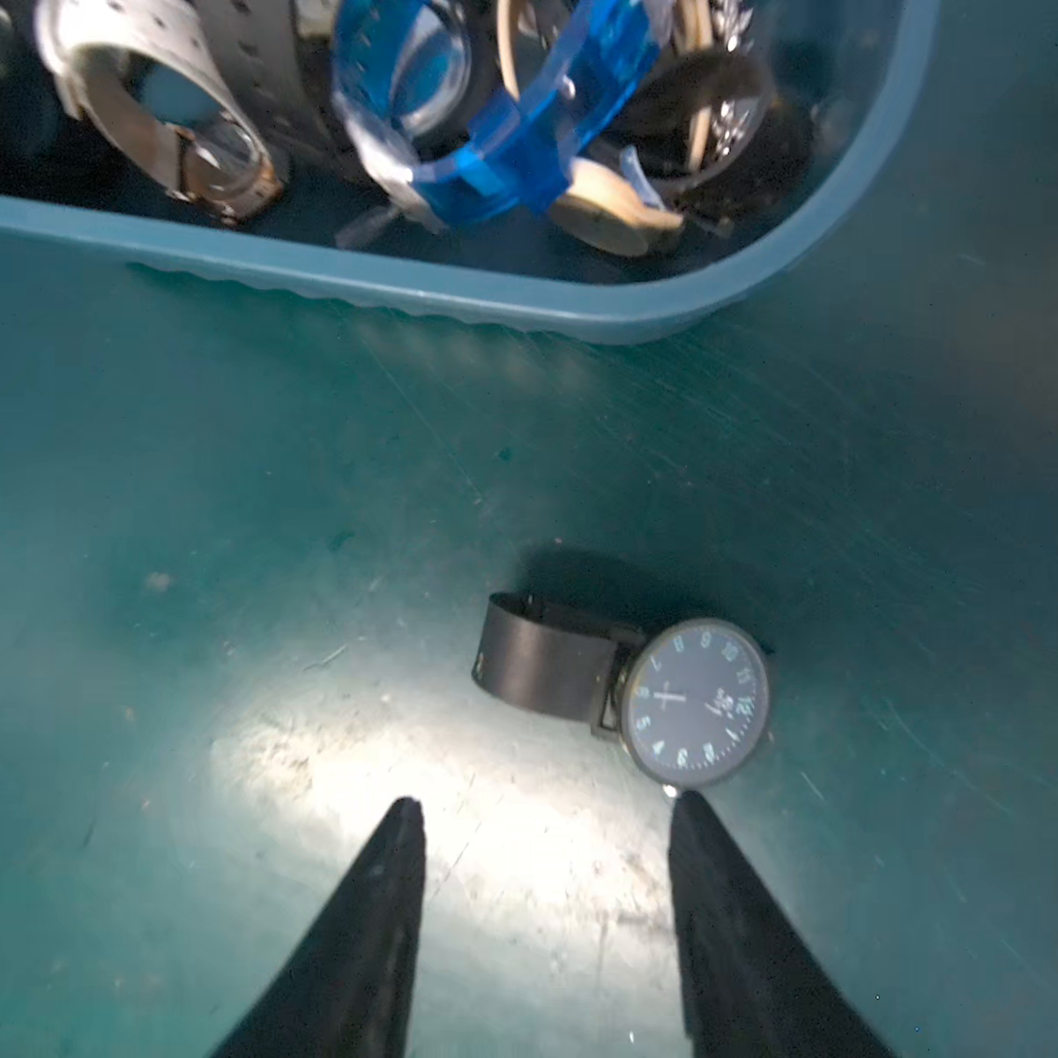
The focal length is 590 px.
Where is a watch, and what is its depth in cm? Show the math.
Position in the image: (672, 692)
Edge pixels: (473, 675), (769, 712)
Size in pixels = √((769 - 473)² + (712 - 675)²) = 298 px
Physical size ≈ 7.5 cm
Depth = focal length · physical size / size in pixels = 590 · 7.5 / 298 = 14.8 cm
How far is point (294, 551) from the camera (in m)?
0.178
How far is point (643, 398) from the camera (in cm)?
16.5
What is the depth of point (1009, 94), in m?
0.154
